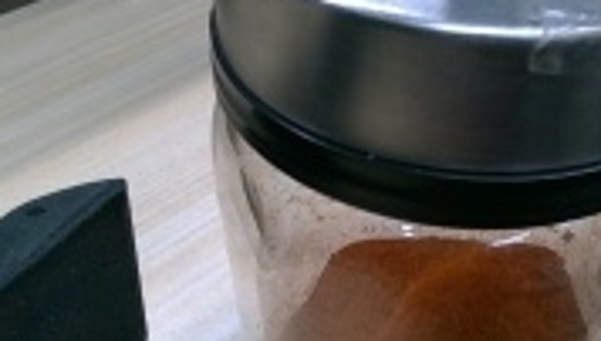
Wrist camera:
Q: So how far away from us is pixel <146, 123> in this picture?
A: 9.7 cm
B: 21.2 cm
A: B
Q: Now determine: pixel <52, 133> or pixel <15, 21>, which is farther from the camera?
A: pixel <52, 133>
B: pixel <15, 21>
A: B
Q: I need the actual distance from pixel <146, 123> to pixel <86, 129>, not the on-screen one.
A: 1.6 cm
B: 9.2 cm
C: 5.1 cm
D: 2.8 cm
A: A
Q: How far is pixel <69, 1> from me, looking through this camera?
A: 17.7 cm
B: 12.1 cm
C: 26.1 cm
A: C
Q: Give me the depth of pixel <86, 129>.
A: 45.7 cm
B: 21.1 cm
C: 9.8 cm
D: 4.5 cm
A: B
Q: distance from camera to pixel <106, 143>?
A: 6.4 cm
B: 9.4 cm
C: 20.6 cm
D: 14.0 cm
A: C
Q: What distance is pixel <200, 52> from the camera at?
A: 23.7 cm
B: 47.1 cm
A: A
